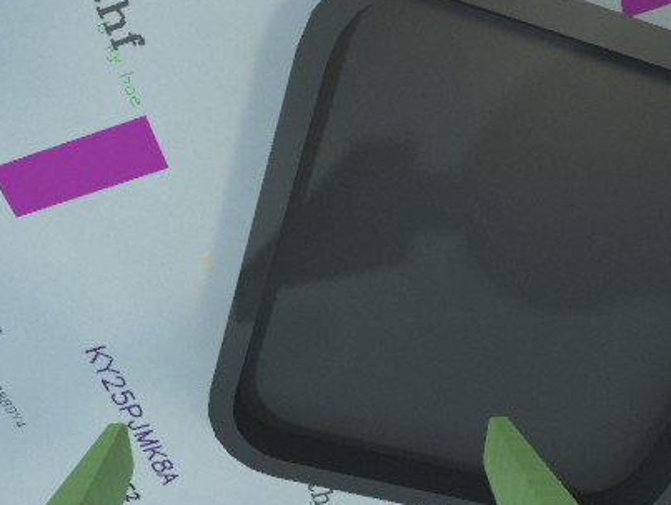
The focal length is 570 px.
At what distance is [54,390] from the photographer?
17.7cm

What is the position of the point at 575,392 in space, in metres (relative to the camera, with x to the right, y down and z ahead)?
(0.074, 0.044, 0.179)

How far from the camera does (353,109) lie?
143mm

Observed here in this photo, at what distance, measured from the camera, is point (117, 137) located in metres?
0.15

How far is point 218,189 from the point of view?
0.15 m

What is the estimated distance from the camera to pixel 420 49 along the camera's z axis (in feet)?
0.45

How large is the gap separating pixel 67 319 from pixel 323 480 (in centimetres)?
9.1

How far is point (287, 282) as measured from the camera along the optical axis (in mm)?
161

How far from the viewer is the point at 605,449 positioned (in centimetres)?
18.9

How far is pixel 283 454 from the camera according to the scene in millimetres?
172

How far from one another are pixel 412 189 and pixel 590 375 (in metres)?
0.08

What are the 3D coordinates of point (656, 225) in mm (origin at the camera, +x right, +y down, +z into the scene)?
(86, -7, 158)

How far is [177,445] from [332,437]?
0.170 feet
